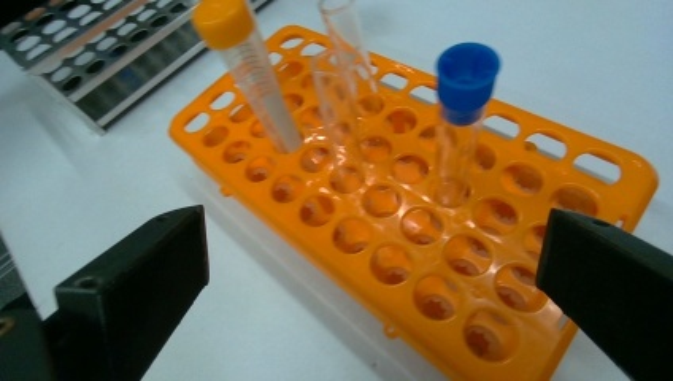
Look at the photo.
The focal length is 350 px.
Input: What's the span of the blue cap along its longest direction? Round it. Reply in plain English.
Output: Estimated 2 centimeters.
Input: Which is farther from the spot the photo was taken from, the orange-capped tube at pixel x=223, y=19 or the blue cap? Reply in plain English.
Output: The farther one is the orange-capped tube.
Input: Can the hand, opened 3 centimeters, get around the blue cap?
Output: Yes.
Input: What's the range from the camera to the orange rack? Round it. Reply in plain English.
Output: Somewhere near 14 centimeters.
